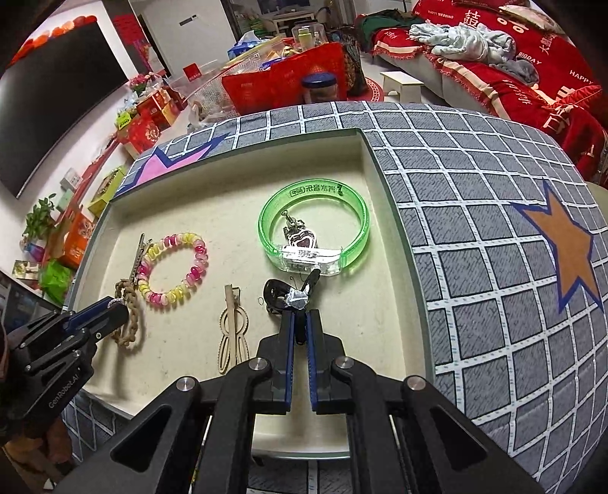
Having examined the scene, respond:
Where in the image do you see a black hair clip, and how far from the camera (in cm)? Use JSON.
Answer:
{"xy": [281, 295], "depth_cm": 13.2}

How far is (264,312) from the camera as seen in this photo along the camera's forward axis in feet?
0.46

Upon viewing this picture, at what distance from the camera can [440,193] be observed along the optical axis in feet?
0.53

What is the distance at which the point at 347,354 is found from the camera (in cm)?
12.1

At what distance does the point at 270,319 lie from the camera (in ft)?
0.46

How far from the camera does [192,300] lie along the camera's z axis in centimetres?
15.6

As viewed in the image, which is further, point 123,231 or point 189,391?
point 123,231

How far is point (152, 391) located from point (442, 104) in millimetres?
1783

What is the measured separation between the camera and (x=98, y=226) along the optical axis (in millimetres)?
198

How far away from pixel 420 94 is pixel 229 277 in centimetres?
165.9

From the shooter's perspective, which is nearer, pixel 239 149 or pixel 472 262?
pixel 472 262

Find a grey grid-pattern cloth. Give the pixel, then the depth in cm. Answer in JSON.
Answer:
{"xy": [474, 212], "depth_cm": 14.6}

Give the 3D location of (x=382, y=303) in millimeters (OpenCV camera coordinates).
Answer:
(50, 26, 131)

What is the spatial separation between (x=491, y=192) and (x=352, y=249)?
6.01 inches

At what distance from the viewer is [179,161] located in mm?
275

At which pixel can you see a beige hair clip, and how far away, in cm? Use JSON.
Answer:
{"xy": [231, 330], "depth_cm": 13.7}

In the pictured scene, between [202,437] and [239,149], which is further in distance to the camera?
[239,149]

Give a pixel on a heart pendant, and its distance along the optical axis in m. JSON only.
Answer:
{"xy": [301, 238], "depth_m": 0.149}

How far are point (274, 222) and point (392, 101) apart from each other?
5.219ft

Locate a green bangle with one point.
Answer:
[357, 212]

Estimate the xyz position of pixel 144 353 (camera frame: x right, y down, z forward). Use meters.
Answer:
(-0.119, 0.073, 0.143)

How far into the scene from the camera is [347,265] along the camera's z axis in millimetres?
146
